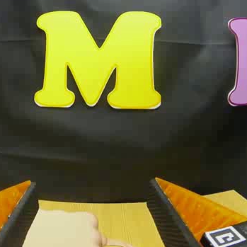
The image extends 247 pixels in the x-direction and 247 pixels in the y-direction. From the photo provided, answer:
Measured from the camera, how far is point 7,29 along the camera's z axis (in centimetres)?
49.3

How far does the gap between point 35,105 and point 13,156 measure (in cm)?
17.9

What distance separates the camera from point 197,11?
1.767 ft

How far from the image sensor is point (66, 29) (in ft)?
1.677

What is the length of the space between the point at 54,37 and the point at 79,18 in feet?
0.286

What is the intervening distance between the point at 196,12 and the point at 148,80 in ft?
0.894

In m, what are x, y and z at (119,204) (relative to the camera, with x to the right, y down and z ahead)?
(-0.007, 0.286, 0.651)

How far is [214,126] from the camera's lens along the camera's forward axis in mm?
620

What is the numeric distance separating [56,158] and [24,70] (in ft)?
0.919

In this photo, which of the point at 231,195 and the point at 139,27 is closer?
the point at 139,27

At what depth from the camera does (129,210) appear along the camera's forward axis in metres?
0.626

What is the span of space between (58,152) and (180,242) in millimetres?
535

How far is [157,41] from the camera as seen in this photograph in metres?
0.543

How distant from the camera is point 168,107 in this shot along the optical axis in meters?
0.588

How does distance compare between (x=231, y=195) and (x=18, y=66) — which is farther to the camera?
(x=231, y=195)

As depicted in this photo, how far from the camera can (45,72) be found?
530mm

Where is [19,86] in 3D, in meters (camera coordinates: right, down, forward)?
(-0.268, -0.103, 0.531)

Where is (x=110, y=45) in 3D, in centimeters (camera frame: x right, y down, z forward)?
(-3.0, -22.4, 53.2)

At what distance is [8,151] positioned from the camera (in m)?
0.562

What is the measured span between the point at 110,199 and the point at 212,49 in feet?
1.868
